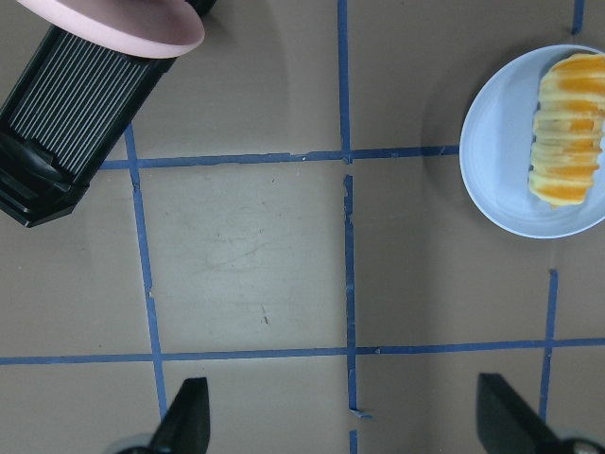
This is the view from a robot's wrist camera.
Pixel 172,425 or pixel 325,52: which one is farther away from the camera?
pixel 325,52
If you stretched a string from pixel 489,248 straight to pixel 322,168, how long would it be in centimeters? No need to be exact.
22
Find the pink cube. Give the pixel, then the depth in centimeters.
not in the image
